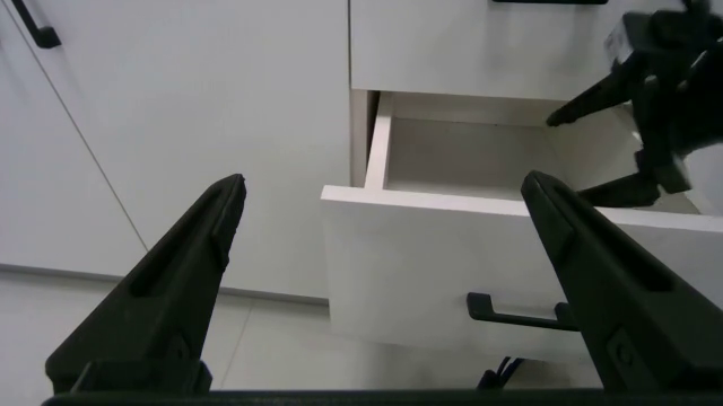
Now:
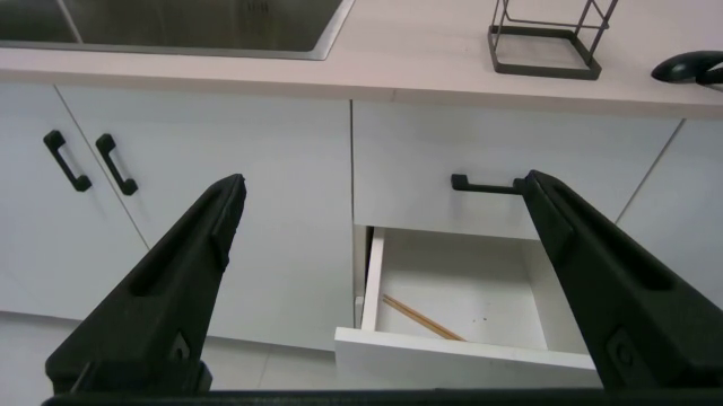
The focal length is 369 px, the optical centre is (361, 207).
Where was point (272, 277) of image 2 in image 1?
[247, 186]
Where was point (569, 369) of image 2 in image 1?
[687, 233]
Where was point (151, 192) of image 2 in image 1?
[81, 47]
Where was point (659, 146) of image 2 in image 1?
out of view
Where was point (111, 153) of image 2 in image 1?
out of view
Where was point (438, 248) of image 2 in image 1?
[457, 161]
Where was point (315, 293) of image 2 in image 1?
[302, 209]
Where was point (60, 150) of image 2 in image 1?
out of view
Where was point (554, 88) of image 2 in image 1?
out of view
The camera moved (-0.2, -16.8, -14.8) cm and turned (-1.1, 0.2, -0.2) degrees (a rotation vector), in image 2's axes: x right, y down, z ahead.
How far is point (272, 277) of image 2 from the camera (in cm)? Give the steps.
Match in image 1: (247, 186)
Lens distortion: small
Corrected for the turn = (247, 186) rotated by (1.1, -0.2, 0.2) degrees = (246, 178)
Shift in y = 178 - 277 = -99 px
Pixels from centre = 178 - 207 = -29 px
Depth = (focal length · move down - pixels from centre · move ahead) / shift = (369 · (-16.8) - (-29) · (-14.8)) / (-99) = (-6199.2 - 429.2) / (-99) = -6628.4 / (-99) = 67.0 cm
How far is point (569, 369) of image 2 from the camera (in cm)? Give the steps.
Match in image 1: (687, 233)
Lens distortion: small
Corrected for the turn = (687, 233) rotated by (1.1, -0.2, 0.2) degrees = (684, 227)
Shift in y = 227 - 369 = -142 px
Pixels from centre = 227 - 207 = 20 px
Depth = (focal length · move down - pixels from centre · move ahead) / shift = (369 · (-16.8) - 20 · (-14.8)) / (-142) = (-6199.2 - (-296)) / (-142) = -5903.2 / (-142) = 41.6 cm
